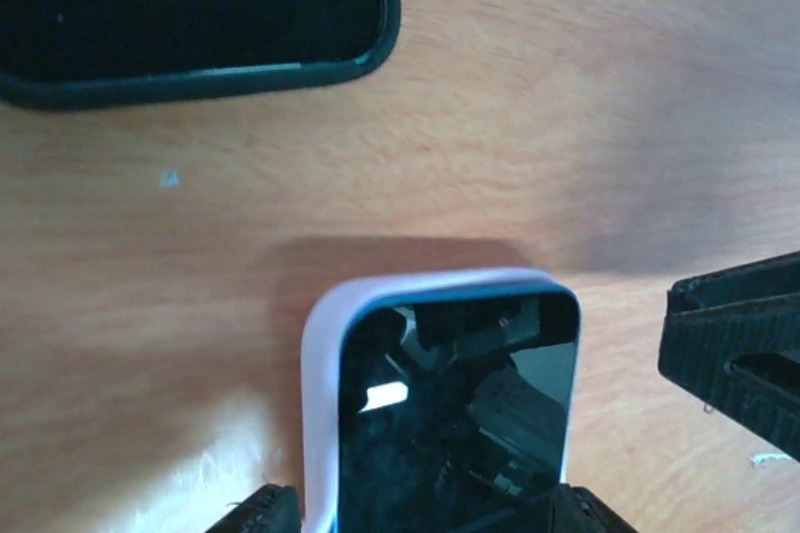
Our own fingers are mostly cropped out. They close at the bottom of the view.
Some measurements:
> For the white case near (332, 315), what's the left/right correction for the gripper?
1.8 cm left.
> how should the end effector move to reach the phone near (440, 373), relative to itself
0.3 cm right, then 0.8 cm up, then 3.4 cm forward.
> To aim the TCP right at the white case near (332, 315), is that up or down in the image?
Up.
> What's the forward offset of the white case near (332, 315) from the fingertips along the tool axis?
2.7 cm.
